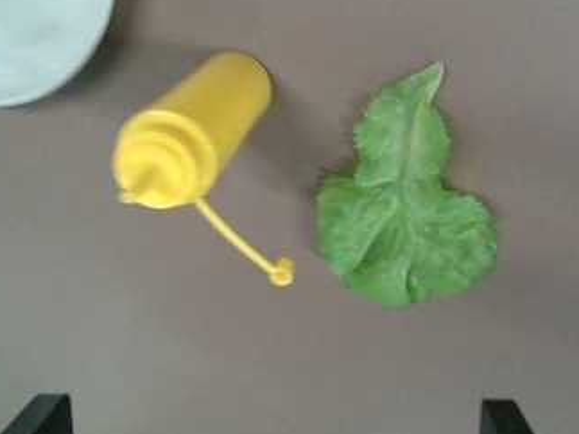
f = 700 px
Q: Is the lettuce leaf the wrong answer to 'which is more to the right in this image, the lettuce leaf or the yellow bottle at (190, 130)?'
A. yes
B. no
A: B
Q: To find the lettuce leaf in the image after spotting the yellow bottle at (190, 130), should I look right or left?
A. right
B. left
A: A
